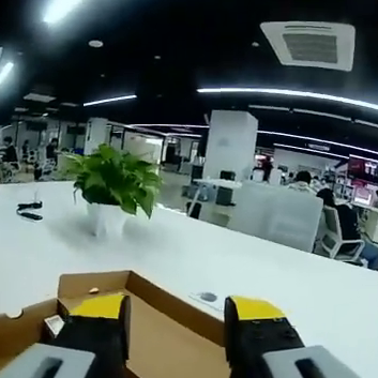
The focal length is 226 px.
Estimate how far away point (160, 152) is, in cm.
531.1
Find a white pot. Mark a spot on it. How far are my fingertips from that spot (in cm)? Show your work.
Where the fingertips would meet: pixel (189, 289), depth ≈ 12.8 cm
White pot: pixel (107, 222), depth ≈ 75.4 cm
Forward = object depth - fingertip depth = 75.4 - 12.8 = 62.6 cm
Right of the fingertips ≈ -22.9 cm
Down from the fingertips ≈ 3.1 cm
Distance = √(forward² + right² + down²) = √(62.6² + (-22.9)² + 3.1²) = 66.7 cm
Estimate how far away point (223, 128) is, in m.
5.13
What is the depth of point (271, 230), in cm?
101.8
